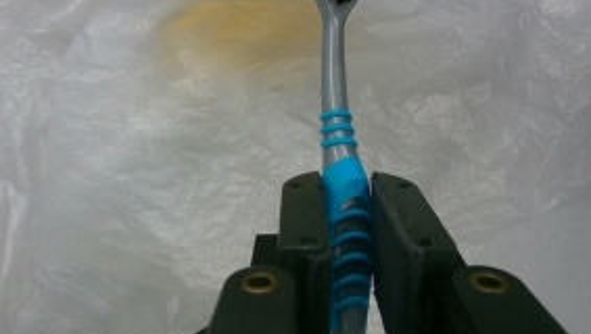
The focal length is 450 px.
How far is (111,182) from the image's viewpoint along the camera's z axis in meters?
0.215

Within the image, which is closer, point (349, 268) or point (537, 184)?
point (349, 268)

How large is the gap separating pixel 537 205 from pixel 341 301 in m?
0.162

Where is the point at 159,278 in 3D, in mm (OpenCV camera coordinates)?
(-57, 47, 191)

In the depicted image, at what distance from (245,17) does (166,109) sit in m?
0.079

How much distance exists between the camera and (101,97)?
0.243m

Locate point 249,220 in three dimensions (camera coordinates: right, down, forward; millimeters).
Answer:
(-21, 24, 206)

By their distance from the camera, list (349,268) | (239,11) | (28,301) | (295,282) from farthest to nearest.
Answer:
(239,11) → (28,301) → (349,268) → (295,282)

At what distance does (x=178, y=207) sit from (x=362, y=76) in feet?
0.395

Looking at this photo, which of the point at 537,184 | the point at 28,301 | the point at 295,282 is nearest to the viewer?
the point at 295,282

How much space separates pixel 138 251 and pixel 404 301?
0.152m

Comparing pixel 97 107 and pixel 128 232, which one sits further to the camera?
pixel 97 107

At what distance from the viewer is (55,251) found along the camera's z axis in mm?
197

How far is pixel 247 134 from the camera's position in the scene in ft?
0.757

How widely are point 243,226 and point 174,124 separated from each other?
6.9 cm

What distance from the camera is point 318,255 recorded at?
0.071m

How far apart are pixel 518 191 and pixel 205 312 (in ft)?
0.506

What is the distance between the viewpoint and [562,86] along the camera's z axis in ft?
0.790

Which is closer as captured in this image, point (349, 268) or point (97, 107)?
point (349, 268)

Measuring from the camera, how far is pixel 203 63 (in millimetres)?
256

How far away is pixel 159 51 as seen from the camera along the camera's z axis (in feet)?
0.858

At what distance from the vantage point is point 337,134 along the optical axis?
0.093 meters

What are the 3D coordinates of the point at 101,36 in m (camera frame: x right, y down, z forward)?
(-0.113, -0.076, 0.268)
